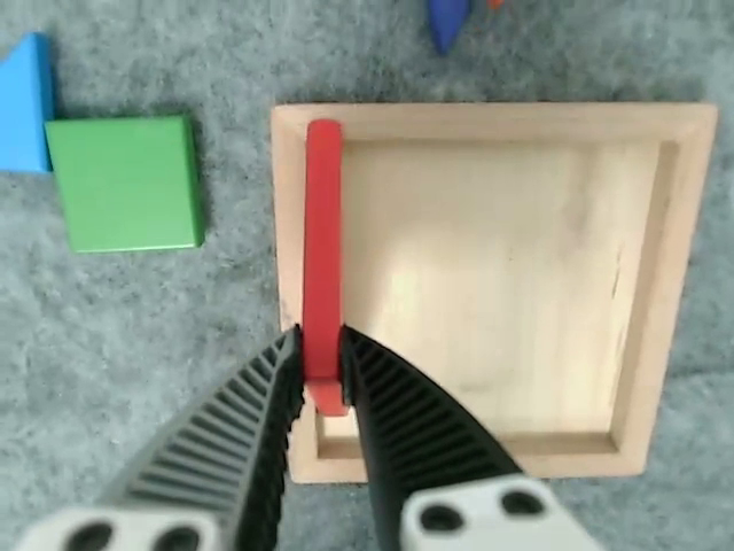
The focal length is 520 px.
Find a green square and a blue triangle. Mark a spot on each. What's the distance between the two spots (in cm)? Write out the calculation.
Green square: at (129, 181), depth ≈ 12.6 cm
Blue triangle: at (29, 103), depth ≈ 12.2 cm
Gap in the image plane ≈ 2.8 cm
Depth gap = 12.6 - 12.2 = 0.4 cm
Total distance = √(gap in the image plane² + depth gap²) = √(2.8² + 0.4²) = 2.8 cm
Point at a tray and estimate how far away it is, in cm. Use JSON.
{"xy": [679, 287], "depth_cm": 14.4}
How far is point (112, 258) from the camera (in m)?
0.143
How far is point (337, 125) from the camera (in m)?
0.121
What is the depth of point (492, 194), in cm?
13.2
